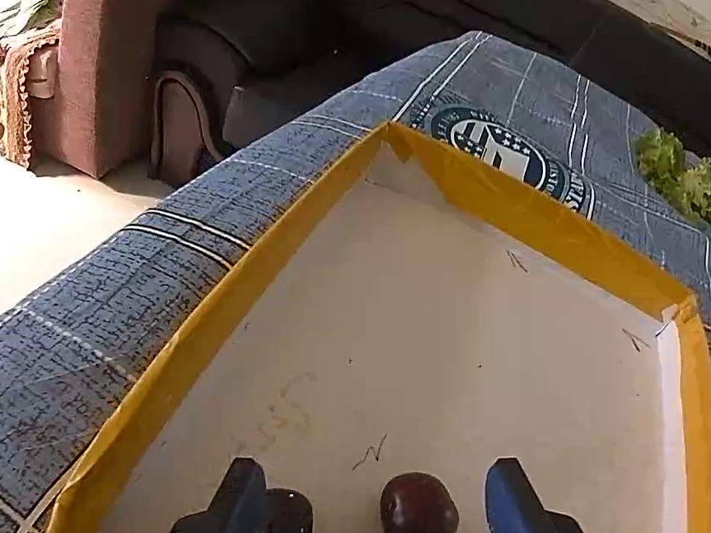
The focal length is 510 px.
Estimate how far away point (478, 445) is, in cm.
20.9
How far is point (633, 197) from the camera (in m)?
0.428
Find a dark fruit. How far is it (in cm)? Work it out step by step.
Location: (418, 512)
Opposite edges: (384, 530), (450, 497)
Size in pixels = √((450 - 384)² + (530 - 497)²) = 74 px
True size ≈ 2.5 cm
Distance = focal length × true size / size in pixels = 510 × 2.5 / 74 = 17.2 cm
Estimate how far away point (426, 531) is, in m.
0.161
